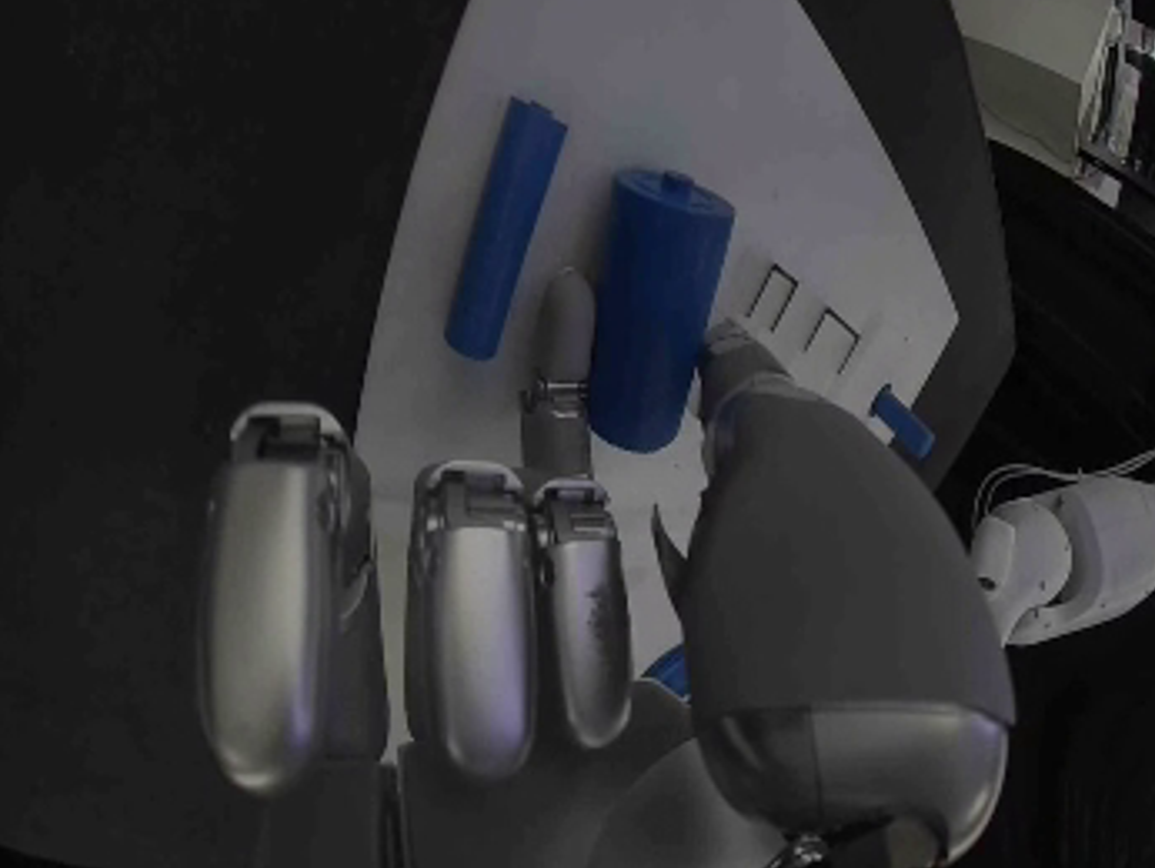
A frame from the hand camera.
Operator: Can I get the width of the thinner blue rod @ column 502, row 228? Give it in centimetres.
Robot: 1.4 cm
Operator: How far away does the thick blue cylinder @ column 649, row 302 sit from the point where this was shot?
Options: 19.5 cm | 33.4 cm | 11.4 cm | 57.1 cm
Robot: 11.4 cm
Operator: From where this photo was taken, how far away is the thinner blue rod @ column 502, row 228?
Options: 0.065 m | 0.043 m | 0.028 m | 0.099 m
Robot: 0.099 m
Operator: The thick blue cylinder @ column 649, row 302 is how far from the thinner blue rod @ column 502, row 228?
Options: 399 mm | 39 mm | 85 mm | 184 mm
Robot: 39 mm
